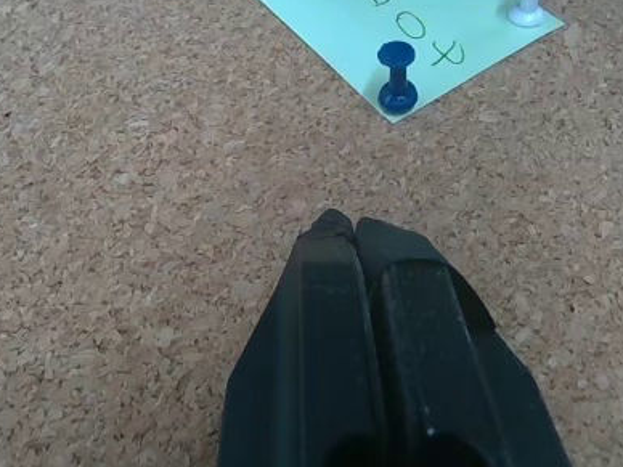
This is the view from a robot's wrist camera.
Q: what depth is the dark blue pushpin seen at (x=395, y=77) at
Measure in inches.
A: 4.7 inches.
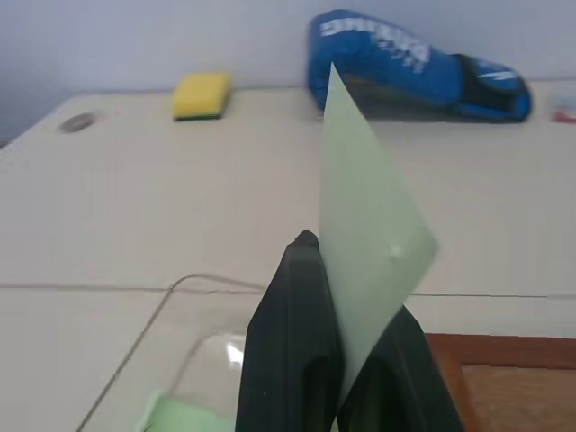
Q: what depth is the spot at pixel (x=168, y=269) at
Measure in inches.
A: 11.1 inches.
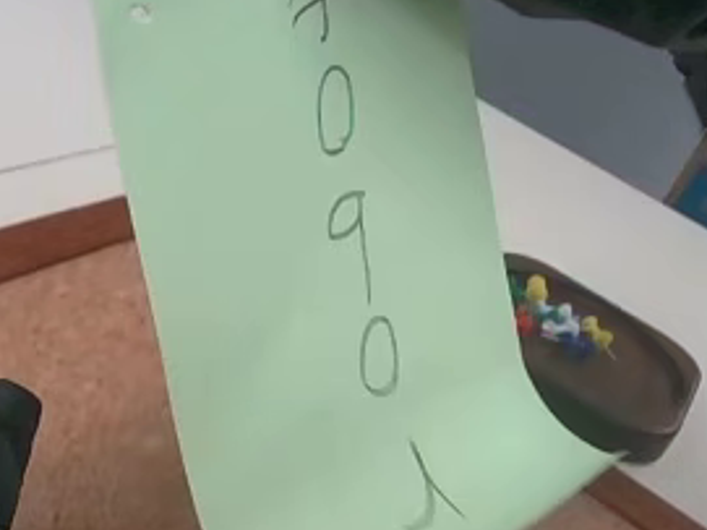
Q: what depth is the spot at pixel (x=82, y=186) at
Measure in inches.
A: 13.9 inches.
